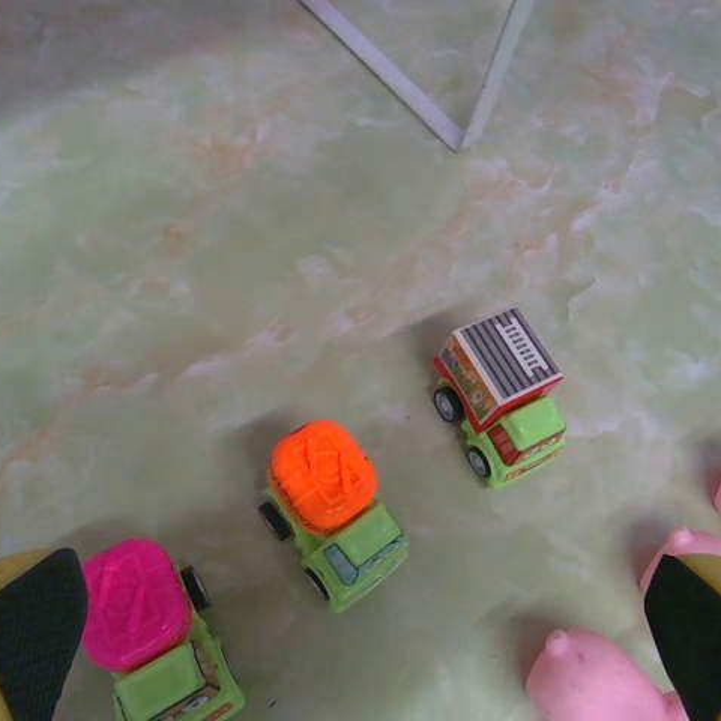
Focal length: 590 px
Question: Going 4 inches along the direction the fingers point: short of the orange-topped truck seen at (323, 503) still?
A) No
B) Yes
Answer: A

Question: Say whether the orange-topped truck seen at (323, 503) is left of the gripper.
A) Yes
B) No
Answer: A

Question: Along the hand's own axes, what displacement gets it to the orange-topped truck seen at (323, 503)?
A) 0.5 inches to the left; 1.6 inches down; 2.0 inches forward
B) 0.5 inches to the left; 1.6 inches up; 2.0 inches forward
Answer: A

